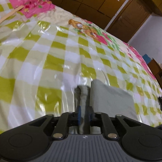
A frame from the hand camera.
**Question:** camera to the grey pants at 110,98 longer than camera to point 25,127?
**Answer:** yes

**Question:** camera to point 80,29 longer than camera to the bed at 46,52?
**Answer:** yes

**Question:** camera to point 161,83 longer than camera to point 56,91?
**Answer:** yes

